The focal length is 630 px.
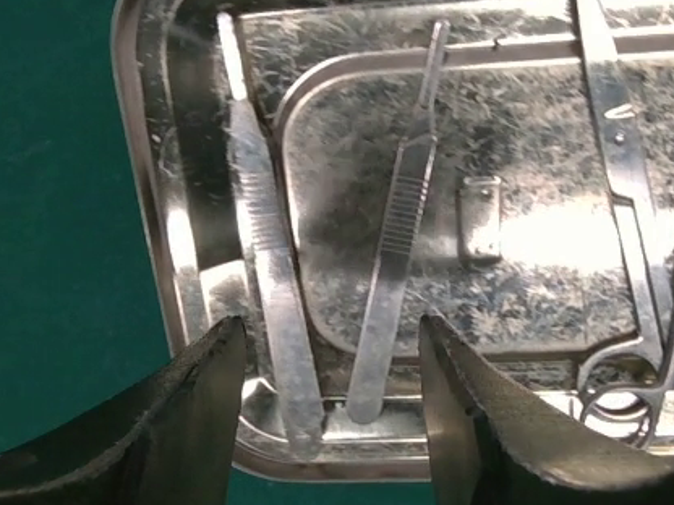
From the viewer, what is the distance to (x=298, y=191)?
0.589ft

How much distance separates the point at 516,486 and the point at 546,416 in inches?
1.11

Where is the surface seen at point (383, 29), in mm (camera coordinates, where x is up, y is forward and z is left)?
(58, 162, -12)

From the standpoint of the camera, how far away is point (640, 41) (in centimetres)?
15.4

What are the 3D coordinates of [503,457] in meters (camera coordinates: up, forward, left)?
(-0.023, 0.071, -0.019)

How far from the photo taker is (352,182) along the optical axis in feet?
0.580

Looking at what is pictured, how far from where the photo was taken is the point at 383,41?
0.163 meters

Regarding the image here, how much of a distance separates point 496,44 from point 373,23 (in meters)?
0.032

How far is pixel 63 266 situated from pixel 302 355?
0.079 m

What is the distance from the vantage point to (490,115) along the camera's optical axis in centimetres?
16.5

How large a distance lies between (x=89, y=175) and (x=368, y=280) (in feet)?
0.286

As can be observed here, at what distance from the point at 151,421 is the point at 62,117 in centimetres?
12.3

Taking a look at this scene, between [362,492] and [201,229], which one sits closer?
[201,229]

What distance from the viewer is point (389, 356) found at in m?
0.195

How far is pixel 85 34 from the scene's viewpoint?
172 millimetres

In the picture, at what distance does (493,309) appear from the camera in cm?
18.6

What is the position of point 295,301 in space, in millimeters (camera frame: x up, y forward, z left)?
(-15, 192, 12)

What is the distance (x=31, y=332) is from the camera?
20.9cm

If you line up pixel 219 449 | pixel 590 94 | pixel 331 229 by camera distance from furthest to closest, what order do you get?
pixel 331 229 → pixel 590 94 → pixel 219 449

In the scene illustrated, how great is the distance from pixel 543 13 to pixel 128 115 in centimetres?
11.4

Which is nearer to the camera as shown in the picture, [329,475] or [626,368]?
[626,368]

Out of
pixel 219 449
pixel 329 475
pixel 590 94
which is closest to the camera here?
pixel 219 449

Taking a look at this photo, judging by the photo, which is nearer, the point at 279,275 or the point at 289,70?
the point at 289,70
